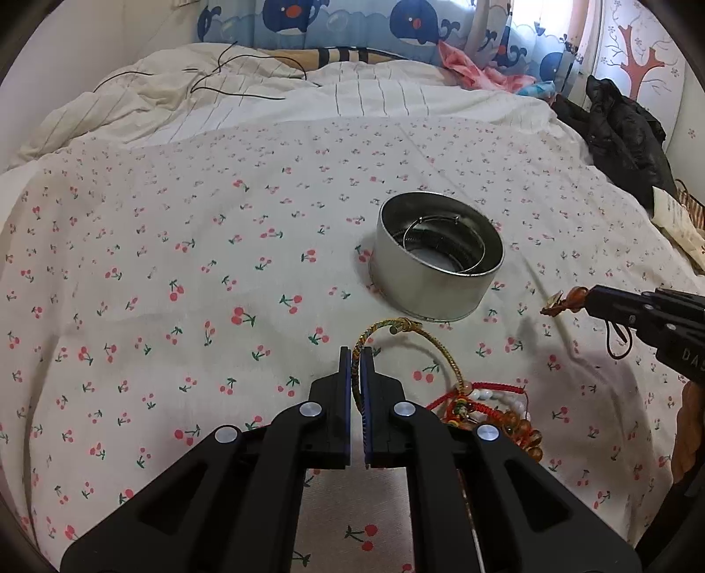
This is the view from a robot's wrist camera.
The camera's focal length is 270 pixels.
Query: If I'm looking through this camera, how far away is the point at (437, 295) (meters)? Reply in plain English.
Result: 0.170 m.
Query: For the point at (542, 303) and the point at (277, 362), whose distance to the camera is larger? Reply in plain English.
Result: The more distant is the point at (542, 303).
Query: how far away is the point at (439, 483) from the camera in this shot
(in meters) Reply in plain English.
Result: The camera is 0.049 m from the point at (439, 483).
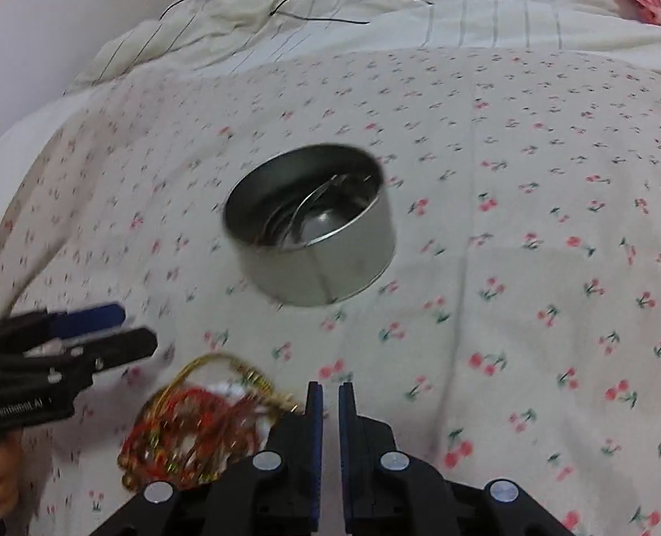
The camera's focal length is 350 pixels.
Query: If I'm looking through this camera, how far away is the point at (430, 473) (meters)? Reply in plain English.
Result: 0.068 m.
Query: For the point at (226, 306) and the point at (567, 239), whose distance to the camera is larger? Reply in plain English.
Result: The more distant is the point at (226, 306).
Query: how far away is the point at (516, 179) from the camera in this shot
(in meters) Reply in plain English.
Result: The camera is 0.214 m from the point at (516, 179).
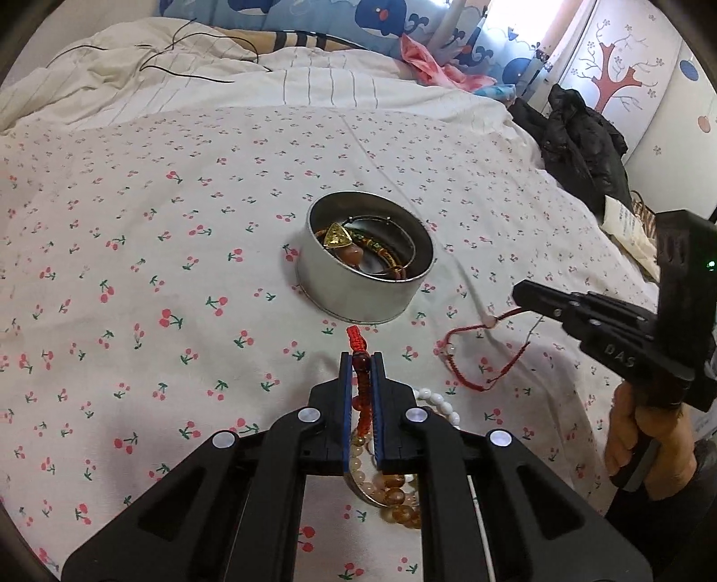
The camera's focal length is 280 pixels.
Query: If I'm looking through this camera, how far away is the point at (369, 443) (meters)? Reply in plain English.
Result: 0.149 m.
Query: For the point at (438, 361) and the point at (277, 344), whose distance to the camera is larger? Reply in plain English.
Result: The more distant is the point at (438, 361).
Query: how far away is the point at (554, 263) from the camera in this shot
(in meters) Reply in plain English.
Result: The camera is 0.337 m from the point at (554, 263).
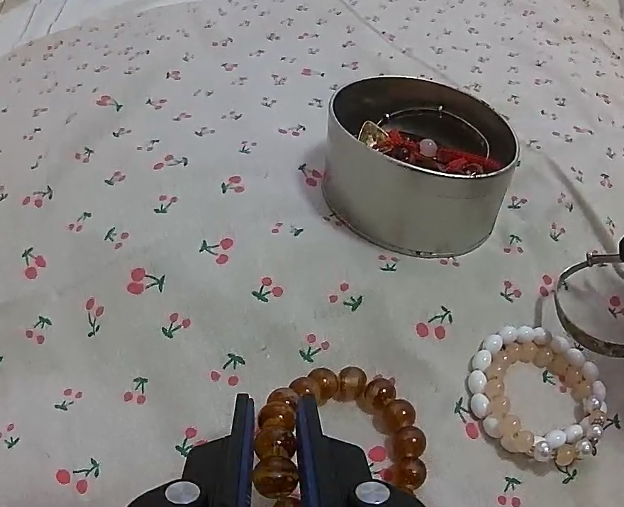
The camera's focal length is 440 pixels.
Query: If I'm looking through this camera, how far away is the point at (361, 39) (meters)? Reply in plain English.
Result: 0.371 m.
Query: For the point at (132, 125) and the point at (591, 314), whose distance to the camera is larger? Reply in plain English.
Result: The more distant is the point at (132, 125).
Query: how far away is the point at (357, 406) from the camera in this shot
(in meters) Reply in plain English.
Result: The camera is 0.155 m from the point at (357, 406).
